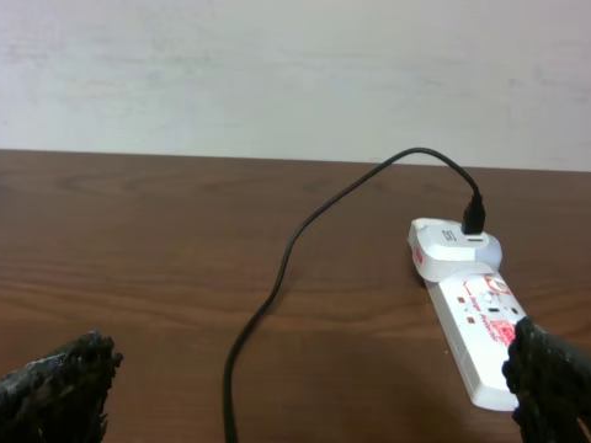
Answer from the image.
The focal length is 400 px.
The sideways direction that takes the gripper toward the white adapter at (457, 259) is right.
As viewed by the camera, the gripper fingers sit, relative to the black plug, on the left.
